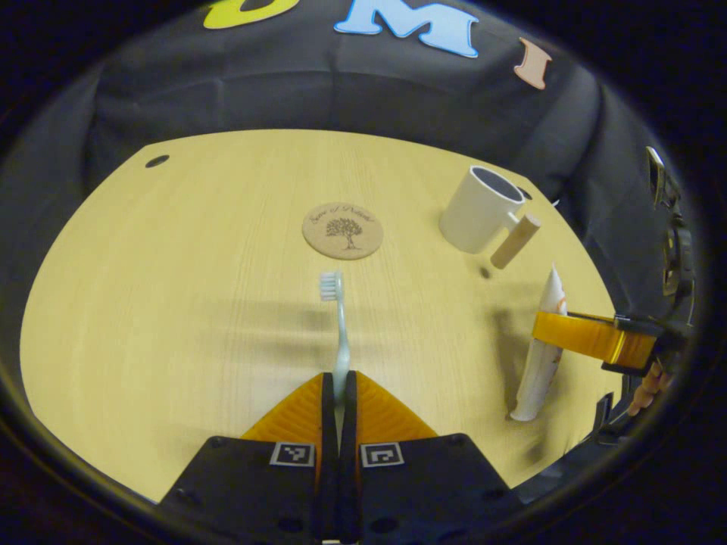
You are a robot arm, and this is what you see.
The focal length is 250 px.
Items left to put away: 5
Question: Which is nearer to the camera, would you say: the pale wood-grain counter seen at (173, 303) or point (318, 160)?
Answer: The pale wood-grain counter seen at (173, 303).

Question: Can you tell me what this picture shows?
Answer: A gripper holds a toothbrush over a light wooden table with a mug and a round coaster on it, while another gripper on the right holds a white tube.

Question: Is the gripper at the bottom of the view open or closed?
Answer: The gripper is closed, with its jaws pinched around a handle.

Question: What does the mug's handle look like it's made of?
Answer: It looks like wood.

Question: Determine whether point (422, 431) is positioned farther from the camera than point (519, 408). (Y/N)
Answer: N.

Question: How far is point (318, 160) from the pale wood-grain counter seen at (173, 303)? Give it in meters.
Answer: 0.364m.

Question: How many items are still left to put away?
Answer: 5 items

